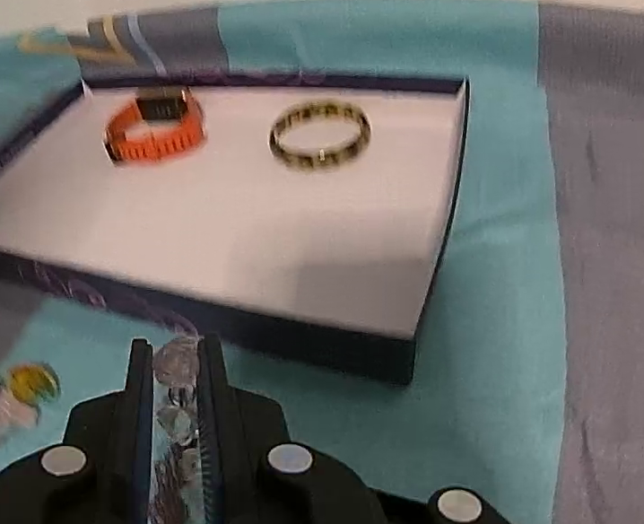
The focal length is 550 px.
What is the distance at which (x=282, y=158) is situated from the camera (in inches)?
12.38

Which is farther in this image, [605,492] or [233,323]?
[233,323]

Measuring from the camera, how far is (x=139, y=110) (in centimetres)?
36.8

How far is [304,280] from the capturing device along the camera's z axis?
25.5 cm

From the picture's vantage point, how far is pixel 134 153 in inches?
13.02

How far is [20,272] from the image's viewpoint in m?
0.26

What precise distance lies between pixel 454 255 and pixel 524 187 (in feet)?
0.20

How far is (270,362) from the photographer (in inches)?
8.93

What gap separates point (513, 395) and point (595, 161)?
6.09 inches

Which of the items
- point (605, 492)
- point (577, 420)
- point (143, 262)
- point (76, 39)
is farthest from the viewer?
point (76, 39)

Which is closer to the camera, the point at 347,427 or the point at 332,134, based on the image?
the point at 347,427

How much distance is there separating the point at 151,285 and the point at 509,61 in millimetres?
303

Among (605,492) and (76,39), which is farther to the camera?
(76,39)

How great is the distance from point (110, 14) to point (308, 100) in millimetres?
251

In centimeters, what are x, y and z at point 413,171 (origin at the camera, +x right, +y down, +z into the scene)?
(5.2, -4.8, 29.9)

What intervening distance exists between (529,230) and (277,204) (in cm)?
13.4

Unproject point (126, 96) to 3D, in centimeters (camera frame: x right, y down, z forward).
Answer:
(-14.6, -12.7, 38.8)

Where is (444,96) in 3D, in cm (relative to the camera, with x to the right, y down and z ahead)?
(7.7, -9.6, 31.6)

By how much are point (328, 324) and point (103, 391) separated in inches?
4.14

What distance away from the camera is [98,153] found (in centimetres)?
35.7

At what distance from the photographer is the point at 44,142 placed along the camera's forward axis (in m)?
0.36

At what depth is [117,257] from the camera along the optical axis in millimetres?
280

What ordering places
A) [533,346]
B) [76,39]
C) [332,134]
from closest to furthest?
[533,346] < [332,134] < [76,39]
